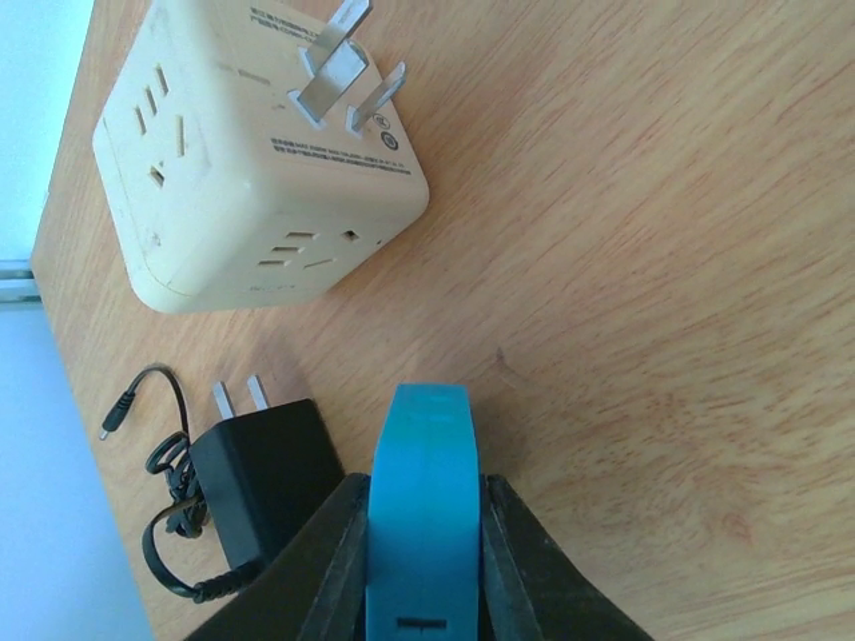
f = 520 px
<question>How big is the sideways gap from the hand to the plug, and which way? Report lengths in inches.</question>
<answer>1.5 inches left to line up with the plug.</answer>
<question>Tell me which way, left or right, the TCP should go for the charger.</question>
<answer>The charger? left.</answer>
<question>Distance the end effector must still advance to draw even with the charger? Report lengths in inches.</question>
<answer>It's 1.7 inches.</answer>
<question>How far forward of the tool tip is the plug, along the tool axis? Report lengths in inches.</question>
<answer>Around 1.0 inches forward.</answer>
